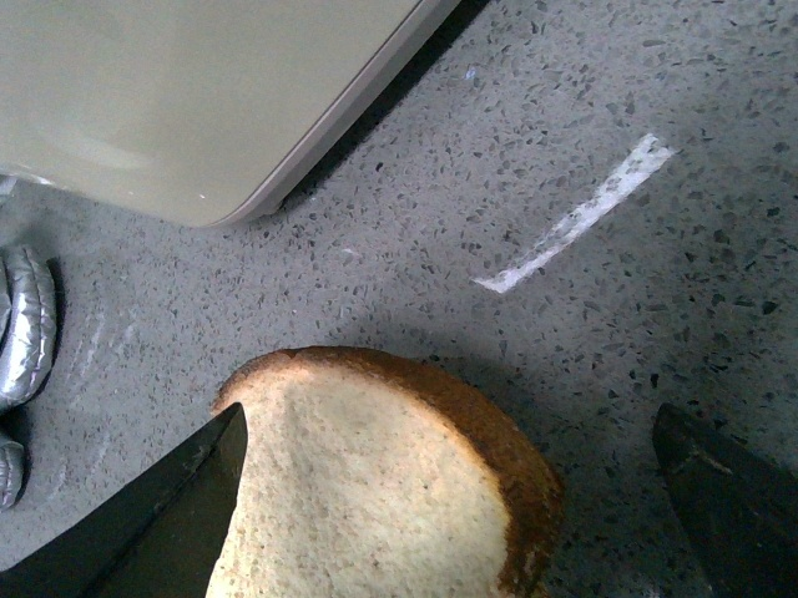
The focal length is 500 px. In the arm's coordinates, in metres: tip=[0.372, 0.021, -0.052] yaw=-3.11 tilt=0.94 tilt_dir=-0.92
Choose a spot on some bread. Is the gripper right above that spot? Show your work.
Bread: pixel (373, 485)
Where the gripper would land: (438, 416)
Error right in the picture ≈ -0.011 m
Error up in the picture ≈ -0.014 m
Picture right, in the arm's axes = (cos(yaw), sin(yaw)) = (cos(-3.11), sin(-3.11)) = (-1.000, -0.032)
Picture up, in the arm's axes = (-sin(yaw), cos(yaw)) = (0.032, -1.000)
Move = error right × picture right + error up × picture up = -0.011 × (-1.000, -0.032) + (-0.014) × (0.032, -1.000) = (0.011, 0.014) m
Goal = tip + move = (0.372, 0.021) + (0.011, 0.014) = (0.383, 0.035) m
Distance to move = √(0.011² + 0.014²) = 0.018 m
Lined up (within 0.02 m)? 0.018 < 0.02, so yes
